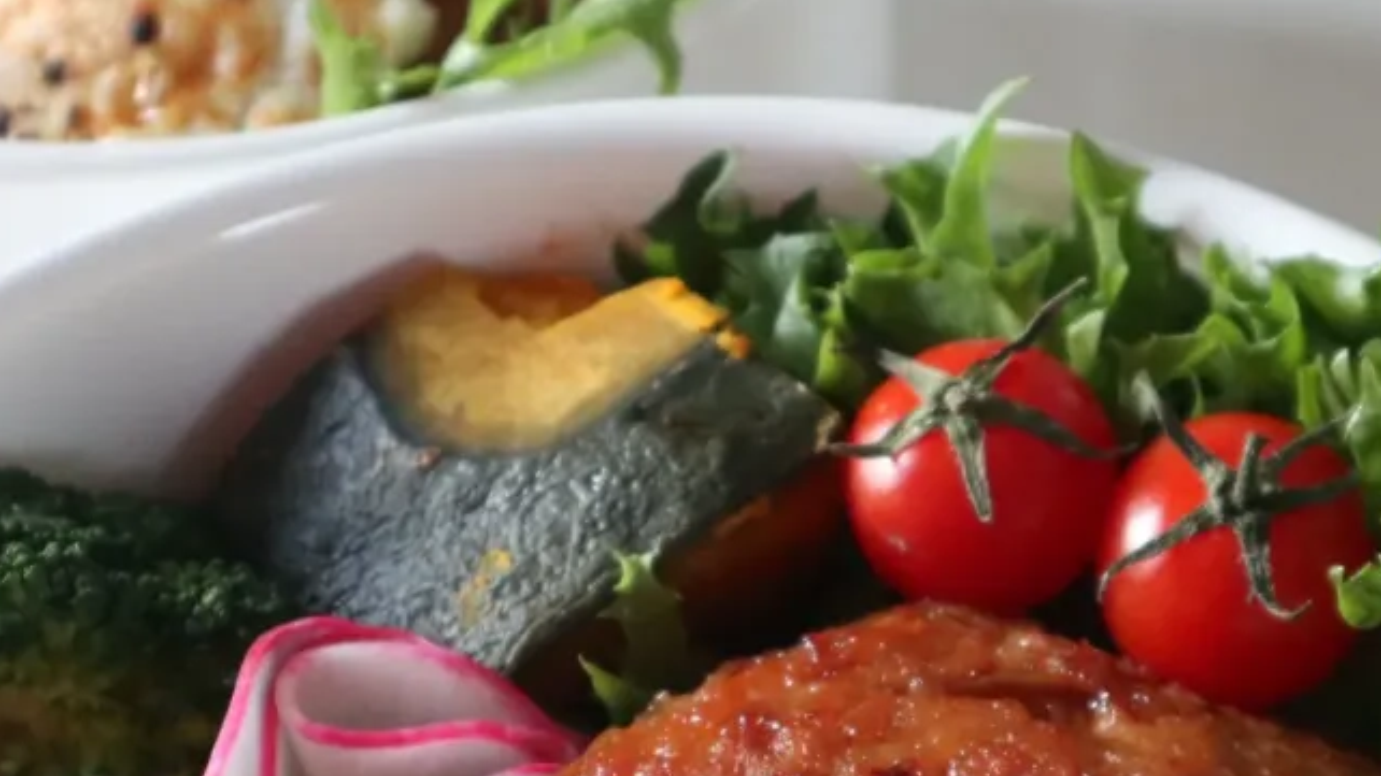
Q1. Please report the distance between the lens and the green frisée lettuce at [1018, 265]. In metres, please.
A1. About 0.379 metres

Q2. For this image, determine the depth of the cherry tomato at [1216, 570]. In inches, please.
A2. About 14.1 inches

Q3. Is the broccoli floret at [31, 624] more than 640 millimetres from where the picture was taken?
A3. No

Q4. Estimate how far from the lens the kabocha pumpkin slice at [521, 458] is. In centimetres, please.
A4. About 38.2 centimetres

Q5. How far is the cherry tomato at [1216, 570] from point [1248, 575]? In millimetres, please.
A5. About 3 millimetres

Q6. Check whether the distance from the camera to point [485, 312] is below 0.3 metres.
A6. No

